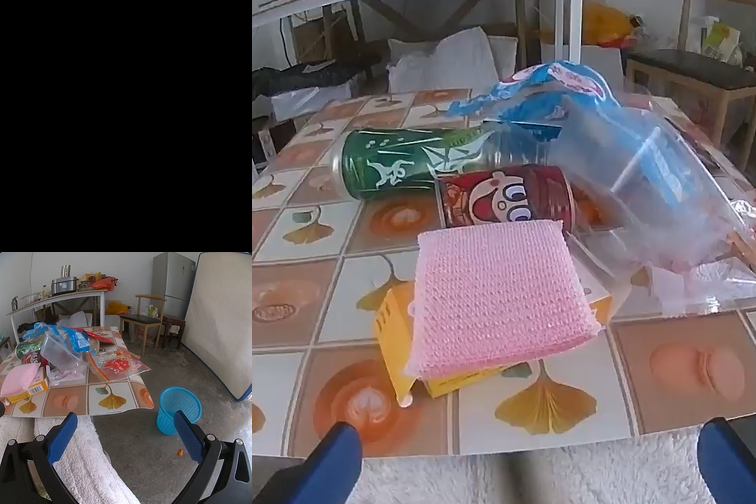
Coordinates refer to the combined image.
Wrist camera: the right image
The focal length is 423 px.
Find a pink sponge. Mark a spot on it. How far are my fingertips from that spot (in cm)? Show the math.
Where the fingertips would meet: pixel (530, 420), depth ~ 13.1 cm
Pink sponge: pixel (499, 295), depth ~ 19.9 cm
Ahead = object depth - fingertip depth = 19.9 - 13.1 = 6.8 cm
Right of the fingertips ~ -1.5 cm
Down from the fingertips ~ -4.1 cm
Distance = sqrt(ahead**2 + right**2 + down**2) = sqrt(6.8**2 + (-1.5)**2 + (-4.1)**2) = 8.1 cm
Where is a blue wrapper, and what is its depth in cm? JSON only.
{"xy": [536, 92], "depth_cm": 25.0}
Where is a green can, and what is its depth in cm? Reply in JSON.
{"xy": [399, 161], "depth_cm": 34.3}
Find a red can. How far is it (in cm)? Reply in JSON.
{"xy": [505, 195], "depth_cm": 27.3}
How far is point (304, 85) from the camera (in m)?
1.092
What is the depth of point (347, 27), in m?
1.642
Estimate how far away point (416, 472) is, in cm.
20.7
